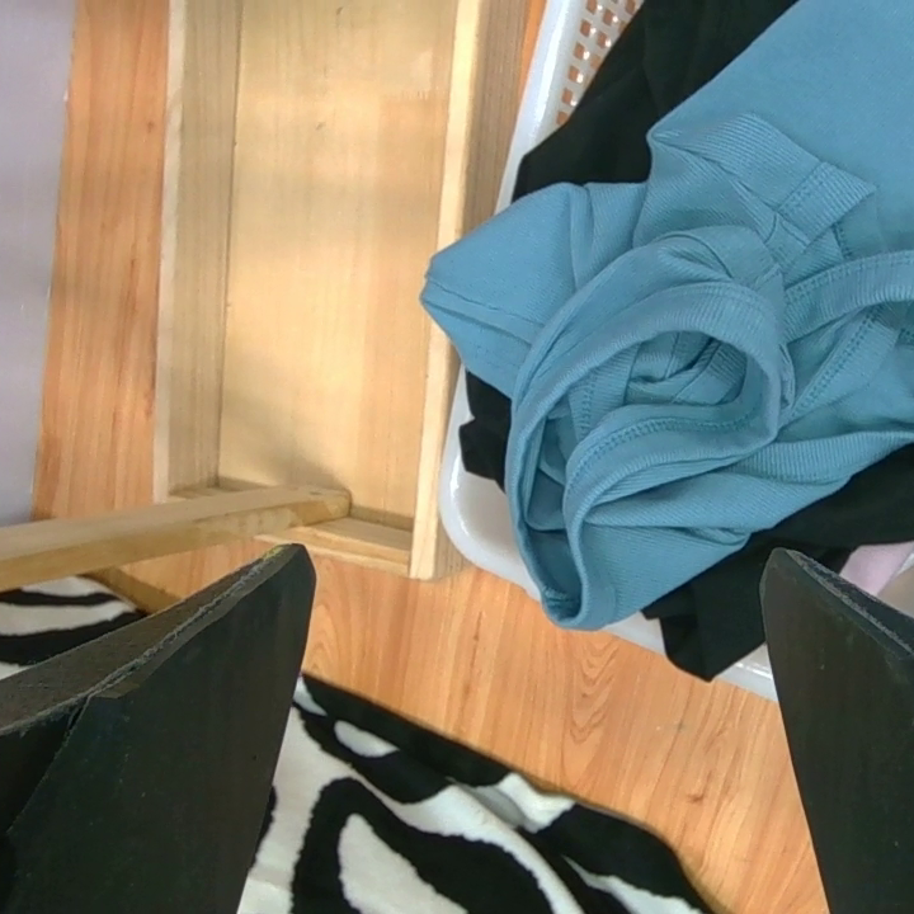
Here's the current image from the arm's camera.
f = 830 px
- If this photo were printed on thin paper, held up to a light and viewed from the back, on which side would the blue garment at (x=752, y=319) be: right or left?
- Left.
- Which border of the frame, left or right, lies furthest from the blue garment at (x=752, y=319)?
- Left.
